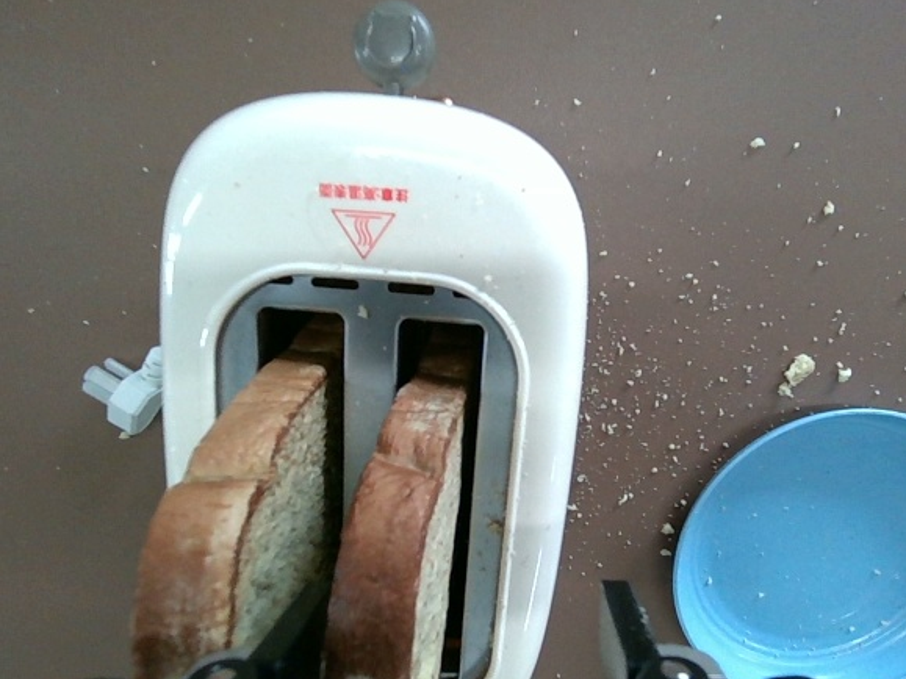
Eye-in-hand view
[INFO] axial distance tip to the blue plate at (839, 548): 20.7cm
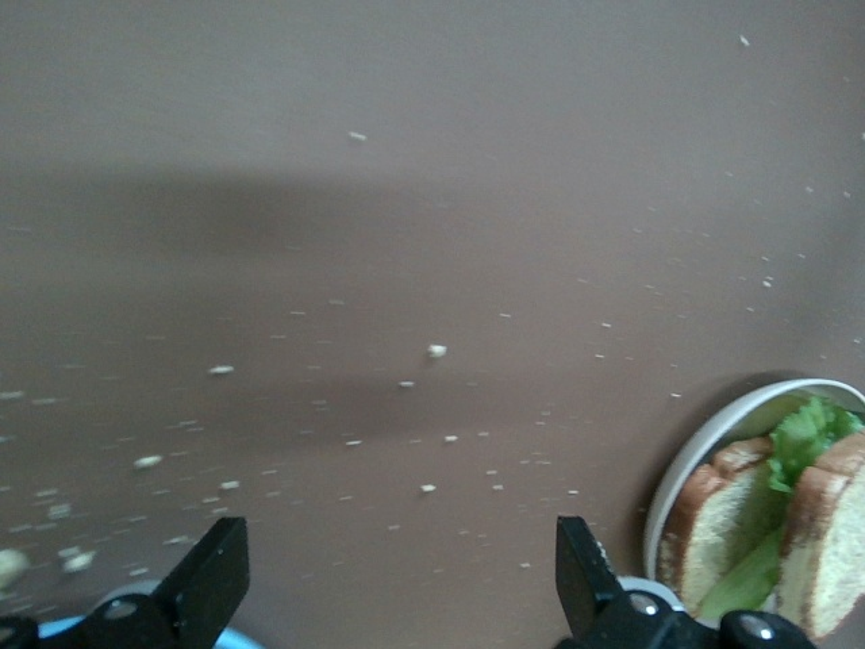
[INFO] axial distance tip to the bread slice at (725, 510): 13.7cm
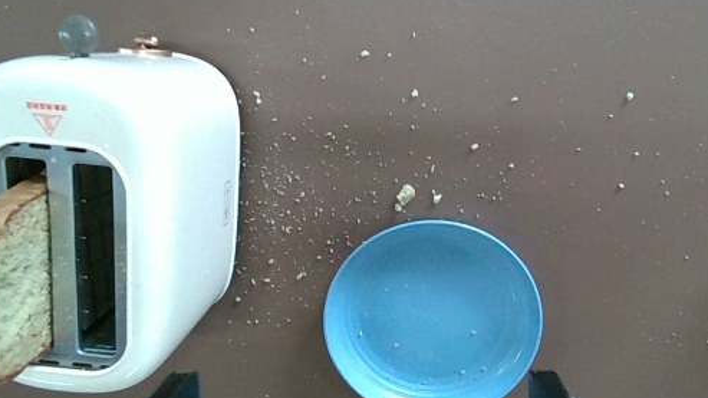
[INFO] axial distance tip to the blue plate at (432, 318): 35.0cm
